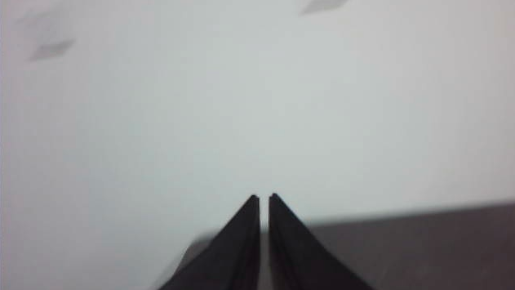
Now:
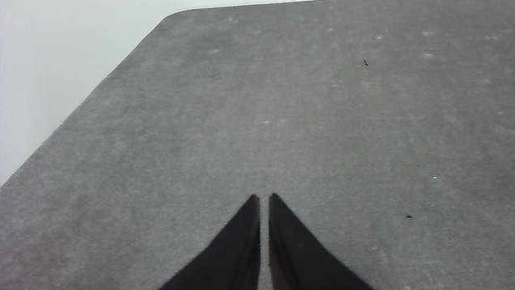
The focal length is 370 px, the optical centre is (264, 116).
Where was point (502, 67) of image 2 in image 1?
out of view
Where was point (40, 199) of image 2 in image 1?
out of view
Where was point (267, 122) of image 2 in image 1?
out of view
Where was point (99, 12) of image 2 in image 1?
[119, 253]
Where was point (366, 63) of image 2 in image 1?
out of view
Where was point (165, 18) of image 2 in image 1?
[179, 256]
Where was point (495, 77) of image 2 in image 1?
out of view
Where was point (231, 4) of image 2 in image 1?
hidden
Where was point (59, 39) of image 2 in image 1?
[79, 280]
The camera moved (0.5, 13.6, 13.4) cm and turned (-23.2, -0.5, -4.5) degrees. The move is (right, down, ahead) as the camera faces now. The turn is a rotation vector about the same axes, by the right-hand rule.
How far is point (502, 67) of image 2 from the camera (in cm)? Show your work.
Match in image 1: out of view, so can't triangulate
Depth ~ 41.3 cm
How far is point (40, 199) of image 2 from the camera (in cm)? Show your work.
Match in image 1: out of view, so can't triangulate
Depth ~ 31.1 cm
